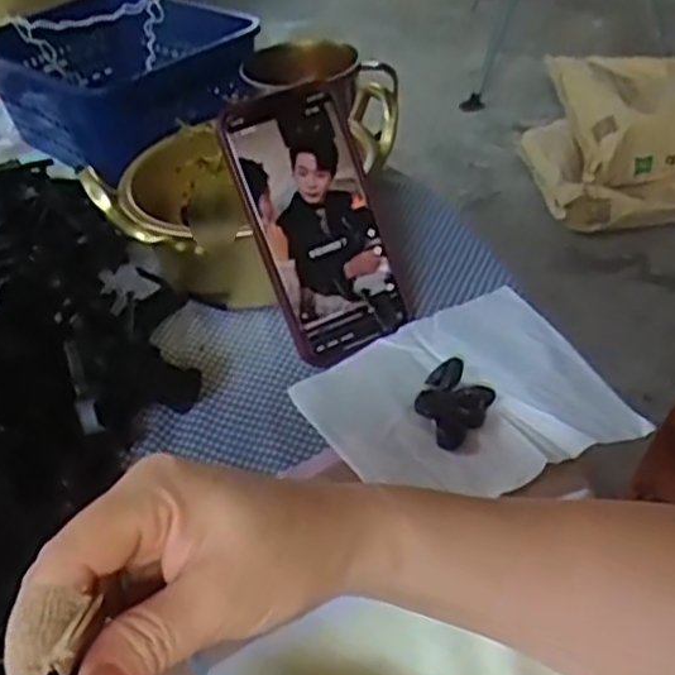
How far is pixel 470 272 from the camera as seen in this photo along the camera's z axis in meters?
0.575

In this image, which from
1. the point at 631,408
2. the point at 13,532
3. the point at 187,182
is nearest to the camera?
the point at 13,532

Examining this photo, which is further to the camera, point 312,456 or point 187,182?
point 187,182

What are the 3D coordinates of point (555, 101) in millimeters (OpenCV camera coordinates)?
(656, -709, 2522)

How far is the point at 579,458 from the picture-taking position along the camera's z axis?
424 millimetres

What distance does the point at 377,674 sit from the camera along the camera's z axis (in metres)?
0.338

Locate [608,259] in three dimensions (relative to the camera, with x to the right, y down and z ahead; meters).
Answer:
(0.620, -0.177, 1.907)

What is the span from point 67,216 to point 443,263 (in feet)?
0.933

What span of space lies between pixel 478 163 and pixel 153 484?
249.6 centimetres

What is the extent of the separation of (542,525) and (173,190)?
407 mm

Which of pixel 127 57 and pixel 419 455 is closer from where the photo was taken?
pixel 419 455

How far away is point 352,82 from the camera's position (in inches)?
26.21

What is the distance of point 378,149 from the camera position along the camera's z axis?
0.584 meters

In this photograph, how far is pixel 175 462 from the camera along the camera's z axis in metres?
0.254

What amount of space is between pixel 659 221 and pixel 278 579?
77.61 inches

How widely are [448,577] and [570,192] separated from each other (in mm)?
1778

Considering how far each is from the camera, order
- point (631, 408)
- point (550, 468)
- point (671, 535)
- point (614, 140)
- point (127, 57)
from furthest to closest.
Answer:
point (614, 140) > point (127, 57) > point (631, 408) > point (550, 468) > point (671, 535)

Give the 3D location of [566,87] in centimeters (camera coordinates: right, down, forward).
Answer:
(65.8, -71.6, 240.7)

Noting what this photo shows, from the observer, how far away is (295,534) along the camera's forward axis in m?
0.251

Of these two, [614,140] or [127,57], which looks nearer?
[127,57]

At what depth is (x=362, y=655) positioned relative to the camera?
1.124 feet

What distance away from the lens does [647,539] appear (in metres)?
0.327

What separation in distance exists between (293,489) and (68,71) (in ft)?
2.345
